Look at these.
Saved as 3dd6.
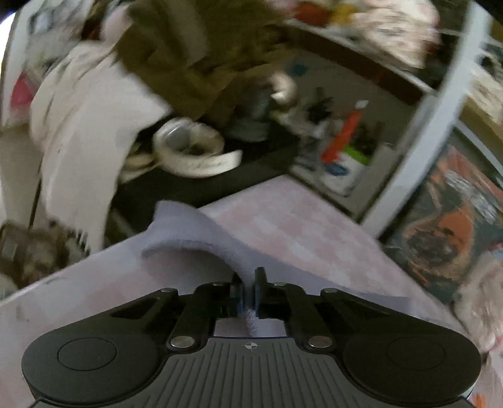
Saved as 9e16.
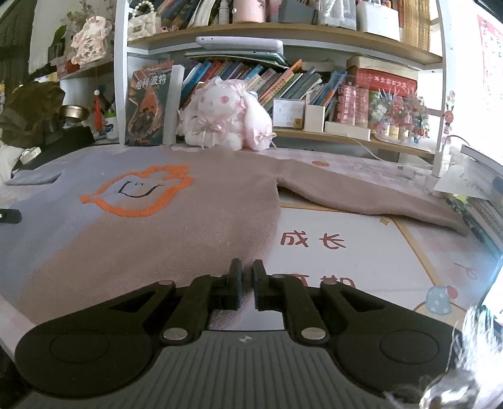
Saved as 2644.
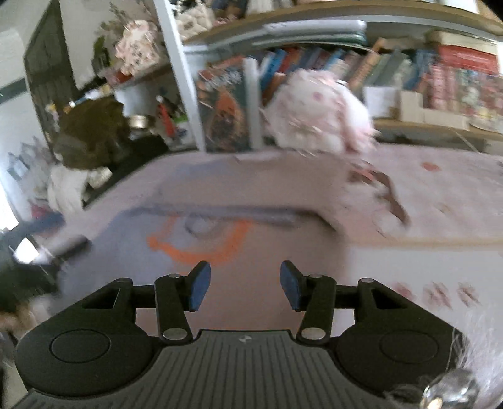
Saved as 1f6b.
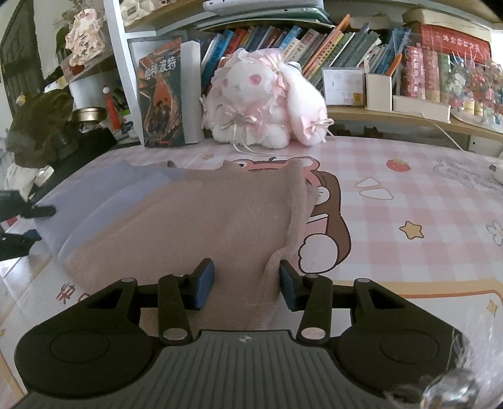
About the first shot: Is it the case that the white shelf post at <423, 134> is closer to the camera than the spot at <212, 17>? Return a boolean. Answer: False
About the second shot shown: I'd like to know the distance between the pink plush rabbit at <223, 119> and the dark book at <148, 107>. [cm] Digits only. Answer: 23.8
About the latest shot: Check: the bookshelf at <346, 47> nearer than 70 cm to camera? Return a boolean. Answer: True
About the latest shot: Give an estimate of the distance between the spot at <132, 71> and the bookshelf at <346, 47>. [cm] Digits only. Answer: 50.1
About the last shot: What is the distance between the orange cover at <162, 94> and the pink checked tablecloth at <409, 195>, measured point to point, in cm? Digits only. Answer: 48.8
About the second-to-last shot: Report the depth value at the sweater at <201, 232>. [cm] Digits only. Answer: 30.1
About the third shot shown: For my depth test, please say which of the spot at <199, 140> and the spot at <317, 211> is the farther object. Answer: spot at <199, 140>
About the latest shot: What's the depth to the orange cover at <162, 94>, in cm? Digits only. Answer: 44.5
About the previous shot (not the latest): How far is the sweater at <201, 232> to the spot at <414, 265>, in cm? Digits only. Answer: 25.4
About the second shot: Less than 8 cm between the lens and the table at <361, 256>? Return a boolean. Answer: False
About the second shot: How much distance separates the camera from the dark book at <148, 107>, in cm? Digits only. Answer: 55.8
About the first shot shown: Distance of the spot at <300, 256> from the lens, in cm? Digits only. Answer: 24.4
